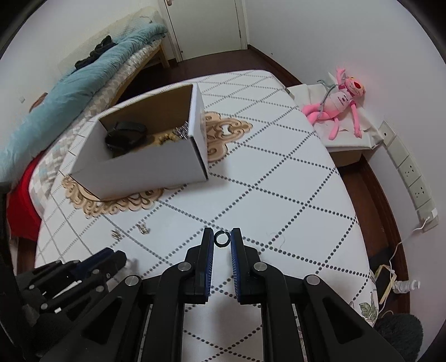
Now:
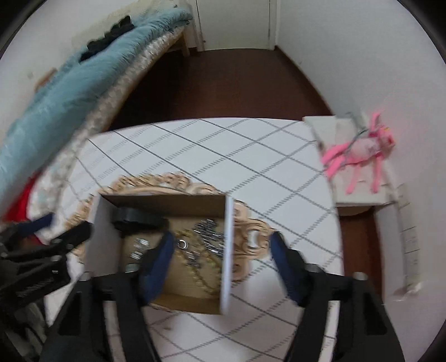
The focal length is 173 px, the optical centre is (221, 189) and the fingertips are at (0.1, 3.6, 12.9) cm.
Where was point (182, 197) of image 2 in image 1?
[157, 97]
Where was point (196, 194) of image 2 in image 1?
[169, 90]
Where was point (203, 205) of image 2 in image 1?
[178, 108]
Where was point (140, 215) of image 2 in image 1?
[128, 125]
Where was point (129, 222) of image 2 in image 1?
[119, 130]
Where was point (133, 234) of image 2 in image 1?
[123, 154]
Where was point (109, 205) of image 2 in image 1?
[103, 129]
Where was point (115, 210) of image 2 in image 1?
[107, 133]
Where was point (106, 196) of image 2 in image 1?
[102, 118]
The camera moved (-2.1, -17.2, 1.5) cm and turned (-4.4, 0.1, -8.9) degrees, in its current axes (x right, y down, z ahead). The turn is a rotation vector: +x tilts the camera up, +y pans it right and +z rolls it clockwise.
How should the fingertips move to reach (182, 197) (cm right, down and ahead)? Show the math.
Match in image 1: (157, 97)
Lens distortion: too large to triangulate
Depth: about 18.5 cm
Right of the camera = (x - centre x) * depth / focal length = (182 - 221) * 18.5 / 173 = -4.2 cm
Down from the camera = (y - centre y) * depth / focal length = (197 - 189) * 18.5 / 173 = 0.9 cm
From the fingertips = (right, down, depth) - fingertips = (-4.2, 0.9, 18.5) - (0.1, 3.6, 12.9) = (-4.3, -2.7, 5.6) cm
Between the fingers? no
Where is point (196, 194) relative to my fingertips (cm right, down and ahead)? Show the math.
Match in image 1: (169, 90)
Lens distortion: too large to triangulate
Depth: about 17.9 cm
Right of the camera = (x - centre x) * depth / focal length = (196 - 221) * 17.9 / 173 = -2.6 cm
Down from the camera = (y - centre y) * depth / focal length = (194 - 189) * 17.9 / 173 = 0.5 cm
From the fingertips = (right, down, depth) - fingertips = (-2.6, 0.5, 17.9) - (0.1, 3.6, 12.9) = (-2.7, -3.1, 5.0) cm
Between the fingers? no
